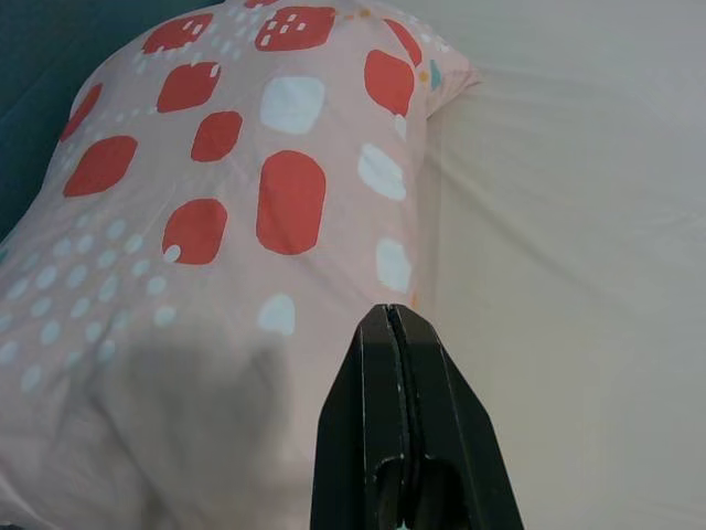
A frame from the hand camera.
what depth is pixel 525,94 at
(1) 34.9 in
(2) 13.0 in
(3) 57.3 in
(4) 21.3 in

(4) 21.3 in

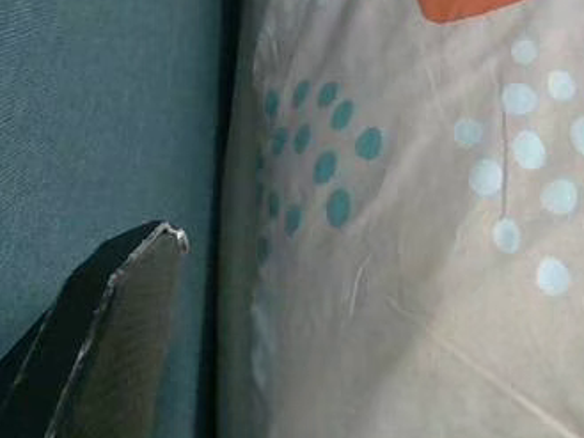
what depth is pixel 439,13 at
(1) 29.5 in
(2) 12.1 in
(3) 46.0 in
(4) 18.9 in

(2) 12.1 in

